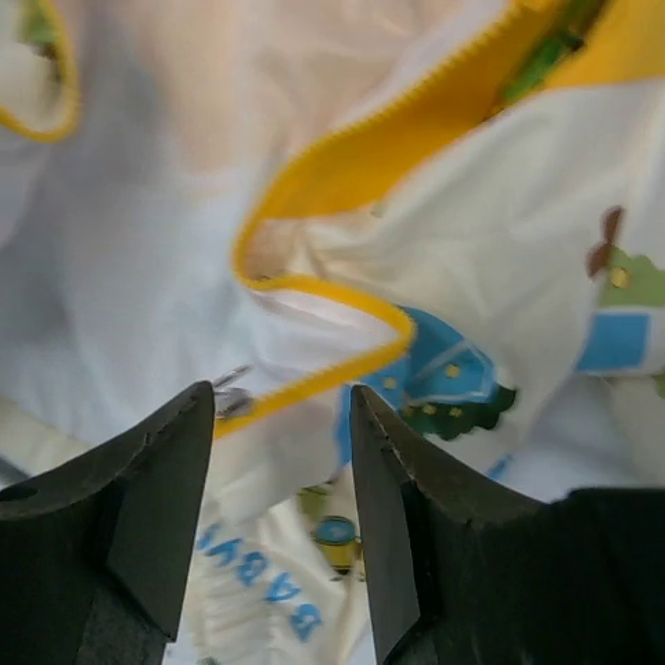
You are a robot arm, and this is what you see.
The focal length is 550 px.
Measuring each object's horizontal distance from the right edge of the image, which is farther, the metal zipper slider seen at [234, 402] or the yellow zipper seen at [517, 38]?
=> the metal zipper slider
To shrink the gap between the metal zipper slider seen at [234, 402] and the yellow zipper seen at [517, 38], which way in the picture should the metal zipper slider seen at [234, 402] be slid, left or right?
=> right
